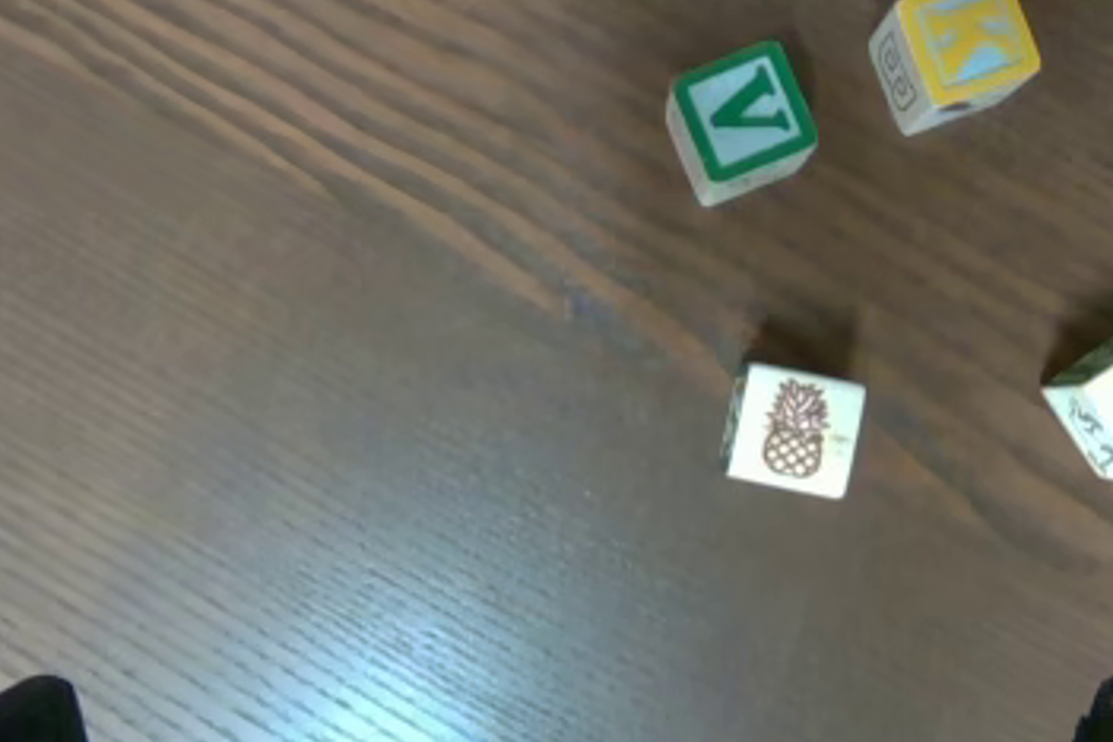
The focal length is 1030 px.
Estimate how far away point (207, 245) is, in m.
0.300
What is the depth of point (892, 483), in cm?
29.0
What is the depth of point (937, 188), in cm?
29.2
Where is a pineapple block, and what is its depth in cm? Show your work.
Position in the image: (794, 420)
Edges: (731, 418), (853, 442)
Size in pixels = √((853 − 731)² + (442 − 418)²) = 124 px
Real size ≈ 3.1 cm
Depth = focal length × real size ÷ size in pixels = 1030 × 3.1 ÷ 124 = 25.8 cm
